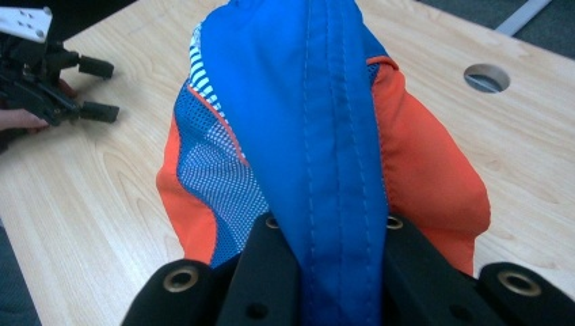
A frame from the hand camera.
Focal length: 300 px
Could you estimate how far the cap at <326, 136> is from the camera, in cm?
7.4 centimetres.
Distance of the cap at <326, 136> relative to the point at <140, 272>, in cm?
28.1 centimetres.
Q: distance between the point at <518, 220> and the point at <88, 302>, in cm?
40.4 centimetres.
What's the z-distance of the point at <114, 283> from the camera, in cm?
28.0 centimetres.
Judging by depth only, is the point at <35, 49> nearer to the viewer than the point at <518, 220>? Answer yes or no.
No.
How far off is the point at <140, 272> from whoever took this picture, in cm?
28.3 centimetres.
